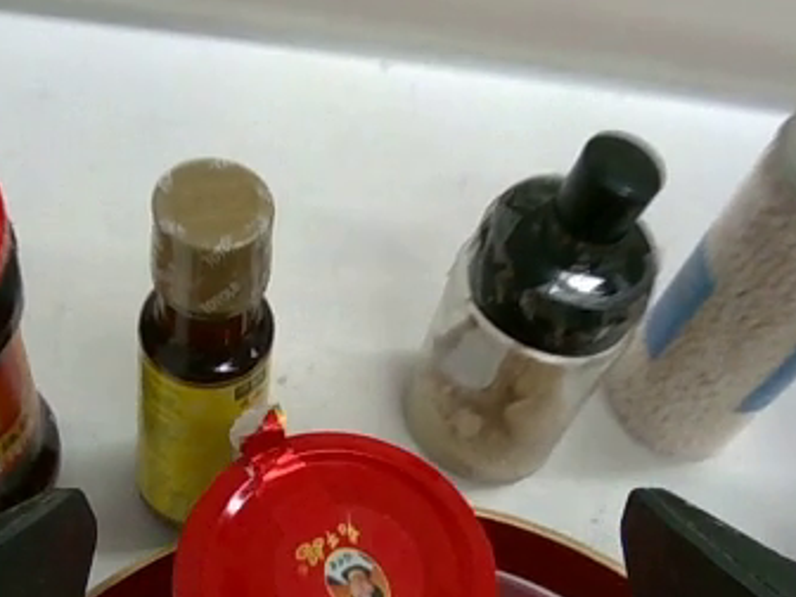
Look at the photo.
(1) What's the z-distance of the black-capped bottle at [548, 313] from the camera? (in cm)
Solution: 27.7 cm
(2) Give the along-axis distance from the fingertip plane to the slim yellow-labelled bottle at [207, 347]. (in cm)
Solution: 8.2 cm
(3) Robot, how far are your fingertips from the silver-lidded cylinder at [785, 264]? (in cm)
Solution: 20.0 cm
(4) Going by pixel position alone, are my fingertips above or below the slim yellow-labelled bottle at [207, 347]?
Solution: below
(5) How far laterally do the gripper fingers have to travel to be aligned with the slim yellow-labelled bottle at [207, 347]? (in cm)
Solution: left by 4.1 cm
